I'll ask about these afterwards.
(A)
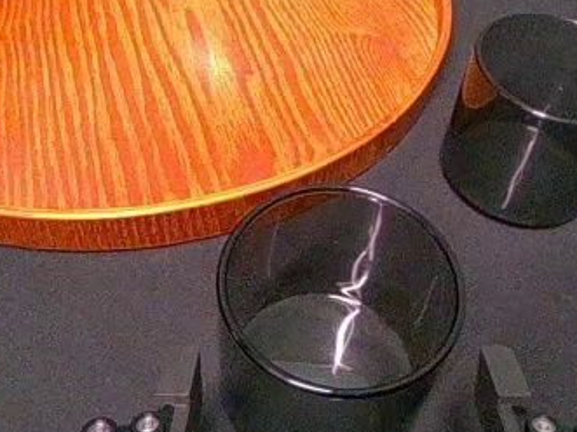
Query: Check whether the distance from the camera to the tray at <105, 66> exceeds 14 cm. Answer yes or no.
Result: yes
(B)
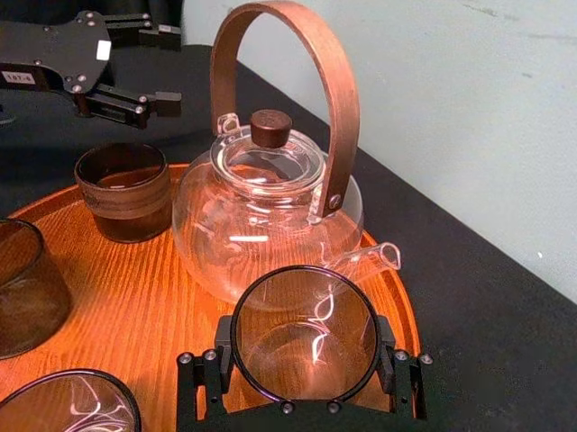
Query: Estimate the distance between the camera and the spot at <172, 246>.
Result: approx. 30.2 cm
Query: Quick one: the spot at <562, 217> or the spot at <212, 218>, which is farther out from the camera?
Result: the spot at <562, 217>
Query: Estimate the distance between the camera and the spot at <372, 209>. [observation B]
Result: approx. 36.7 cm
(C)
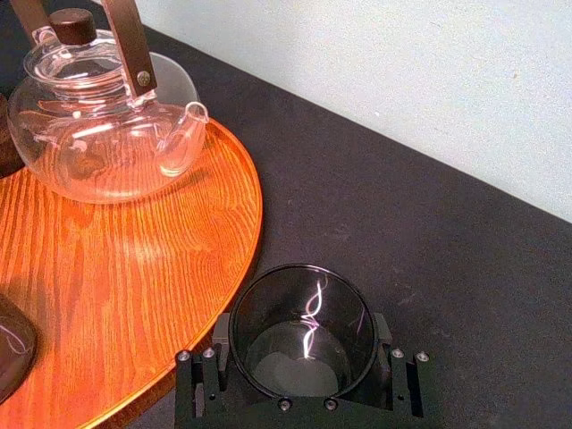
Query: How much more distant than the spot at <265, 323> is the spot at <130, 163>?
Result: approx. 5.5 cm
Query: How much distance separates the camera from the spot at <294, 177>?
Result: approx. 31.4 cm
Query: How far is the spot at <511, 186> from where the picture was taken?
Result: approx. 30.7 cm
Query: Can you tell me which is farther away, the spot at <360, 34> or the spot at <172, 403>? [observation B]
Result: the spot at <360, 34>
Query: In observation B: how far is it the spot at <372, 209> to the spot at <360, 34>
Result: approx. 20.9 cm
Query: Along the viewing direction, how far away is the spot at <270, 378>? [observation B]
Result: approx. 18.7 cm
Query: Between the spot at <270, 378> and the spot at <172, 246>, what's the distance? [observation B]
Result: approx. 15.8 cm
